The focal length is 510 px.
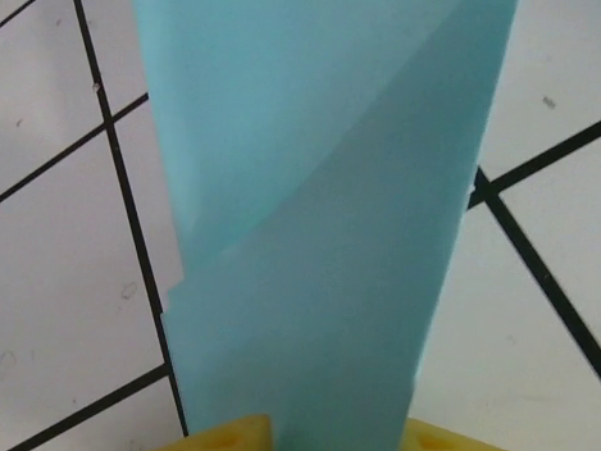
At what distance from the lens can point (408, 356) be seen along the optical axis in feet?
0.377

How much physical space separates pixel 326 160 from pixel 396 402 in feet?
0.217

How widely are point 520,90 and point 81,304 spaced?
0.149 m

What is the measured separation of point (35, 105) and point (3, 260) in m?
0.069

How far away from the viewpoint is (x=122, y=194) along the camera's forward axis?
18.0 cm

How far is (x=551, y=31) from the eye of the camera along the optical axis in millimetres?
135

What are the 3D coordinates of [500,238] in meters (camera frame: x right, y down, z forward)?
(0.049, 0.003, 0.121)

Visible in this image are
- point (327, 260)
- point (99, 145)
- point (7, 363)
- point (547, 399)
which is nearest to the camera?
point (547, 399)

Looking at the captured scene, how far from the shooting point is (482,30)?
13.6cm

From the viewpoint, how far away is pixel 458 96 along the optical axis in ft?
0.430

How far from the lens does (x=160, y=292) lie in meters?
0.157

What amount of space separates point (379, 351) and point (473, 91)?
0.230 ft

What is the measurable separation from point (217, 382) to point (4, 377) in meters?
0.088

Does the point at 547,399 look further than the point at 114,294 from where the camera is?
No

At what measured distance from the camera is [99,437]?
0.484ft

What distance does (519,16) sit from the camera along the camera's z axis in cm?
14.1

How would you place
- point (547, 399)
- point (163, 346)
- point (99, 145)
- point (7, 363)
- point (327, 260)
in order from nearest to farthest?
point (547, 399) < point (327, 260) < point (163, 346) < point (7, 363) < point (99, 145)

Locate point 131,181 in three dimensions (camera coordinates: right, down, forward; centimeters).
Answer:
(-5.9, -1.5, 18.0)

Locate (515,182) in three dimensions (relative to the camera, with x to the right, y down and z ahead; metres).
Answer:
(0.054, -0.011, 0.125)

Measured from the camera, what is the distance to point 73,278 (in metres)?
0.175

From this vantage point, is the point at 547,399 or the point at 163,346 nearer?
the point at 547,399

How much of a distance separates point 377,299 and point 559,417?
0.153ft

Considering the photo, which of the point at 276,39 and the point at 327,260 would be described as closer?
the point at 327,260
